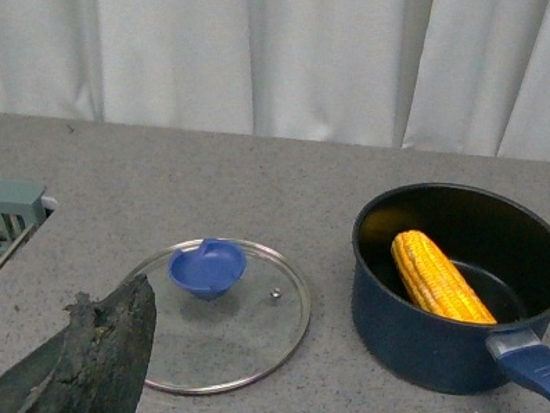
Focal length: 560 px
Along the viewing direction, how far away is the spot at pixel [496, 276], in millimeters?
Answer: Roughly 496 mm.
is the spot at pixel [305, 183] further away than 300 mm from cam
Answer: Yes.
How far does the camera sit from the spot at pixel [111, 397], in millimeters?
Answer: It's about 85 mm away.
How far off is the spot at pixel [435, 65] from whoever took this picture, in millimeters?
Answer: Its depth is about 630 mm.
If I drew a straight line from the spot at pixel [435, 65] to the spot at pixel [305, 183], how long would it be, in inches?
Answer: Just about 8.1 in.
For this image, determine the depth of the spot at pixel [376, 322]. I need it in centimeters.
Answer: Around 41.9 cm.
